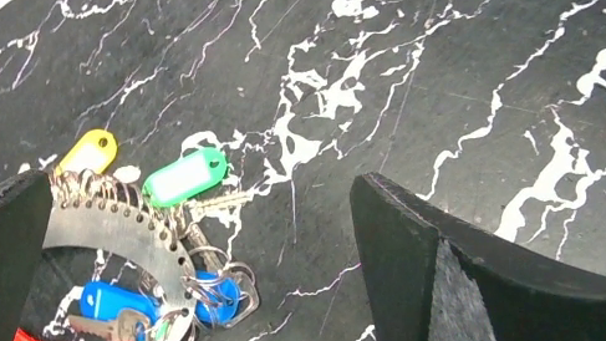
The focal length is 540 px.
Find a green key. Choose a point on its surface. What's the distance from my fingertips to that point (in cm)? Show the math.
Where the fingertips would meet: at (197, 182), depth ≈ 14.9 cm
Green key: at (193, 174), depth ≈ 28.3 cm
Forward = object depth - fingertip depth = 28.3 - 14.9 = 13.4 cm
Right of the fingertips ≈ -0.9 cm
Down from the fingertips ≈ 1.2 cm
Total distance = √(forward² + right² + down²) = √(13.4² + (-0.9)² + 1.2²) = 13.5 cm
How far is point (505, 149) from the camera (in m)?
0.241
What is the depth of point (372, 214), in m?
0.129
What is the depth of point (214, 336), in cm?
25.5
